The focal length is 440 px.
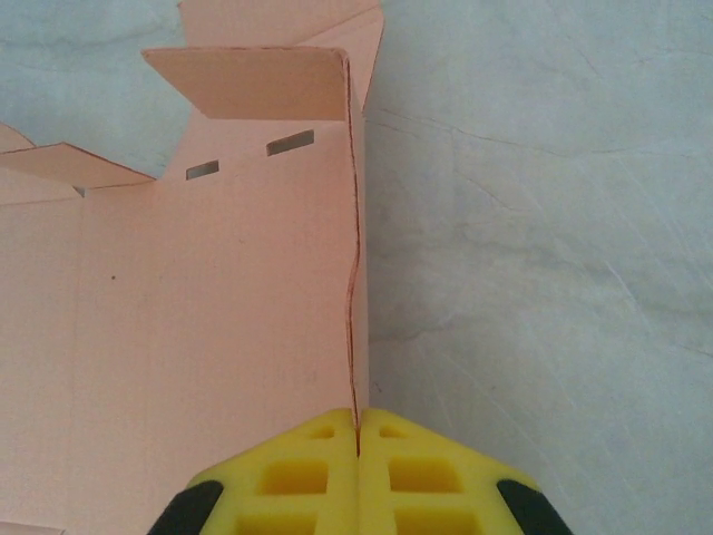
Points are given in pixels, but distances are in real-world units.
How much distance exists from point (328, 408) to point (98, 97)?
19.5 centimetres

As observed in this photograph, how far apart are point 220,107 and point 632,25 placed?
0.156 metres

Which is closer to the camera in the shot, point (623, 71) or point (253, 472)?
point (253, 472)

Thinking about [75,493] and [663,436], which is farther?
[75,493]

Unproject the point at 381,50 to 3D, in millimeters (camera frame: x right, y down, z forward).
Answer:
(13, -93, 186)

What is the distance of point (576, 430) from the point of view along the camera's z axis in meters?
0.142

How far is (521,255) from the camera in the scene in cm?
15.7

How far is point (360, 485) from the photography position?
0.062 metres

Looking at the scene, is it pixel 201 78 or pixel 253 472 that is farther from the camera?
pixel 201 78

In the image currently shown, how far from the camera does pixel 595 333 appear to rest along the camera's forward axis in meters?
0.146

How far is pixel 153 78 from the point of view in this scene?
21.3 cm

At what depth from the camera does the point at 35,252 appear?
0.635ft

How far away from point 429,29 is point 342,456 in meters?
0.176

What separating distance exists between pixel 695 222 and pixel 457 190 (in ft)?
0.261

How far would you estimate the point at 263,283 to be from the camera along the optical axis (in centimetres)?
15.5

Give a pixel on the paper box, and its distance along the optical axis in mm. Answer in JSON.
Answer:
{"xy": [202, 313], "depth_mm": 163}

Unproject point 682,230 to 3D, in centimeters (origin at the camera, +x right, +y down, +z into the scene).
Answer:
(11.2, -1.3, 14.6)

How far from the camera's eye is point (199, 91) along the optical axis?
0.112 meters
